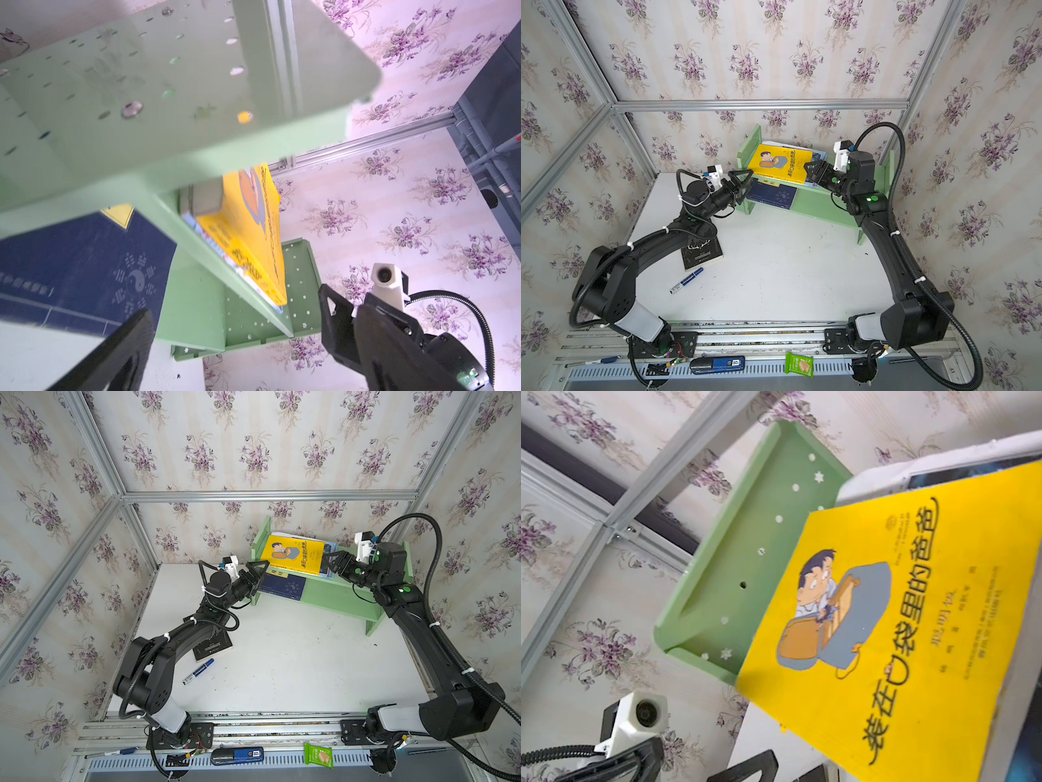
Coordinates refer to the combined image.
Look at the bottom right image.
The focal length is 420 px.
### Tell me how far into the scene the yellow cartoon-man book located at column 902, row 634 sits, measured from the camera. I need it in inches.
About 7.9 in.

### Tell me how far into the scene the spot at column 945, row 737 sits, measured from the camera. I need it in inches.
About 6.2 in.

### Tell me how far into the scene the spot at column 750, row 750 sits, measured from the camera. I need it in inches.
About 31.9 in.

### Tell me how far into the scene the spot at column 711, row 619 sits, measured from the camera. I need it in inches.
About 13.3 in.

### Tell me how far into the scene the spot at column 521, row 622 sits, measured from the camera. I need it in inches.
About 30.2 in.

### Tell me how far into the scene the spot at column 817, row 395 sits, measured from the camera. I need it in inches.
About 20.5 in.

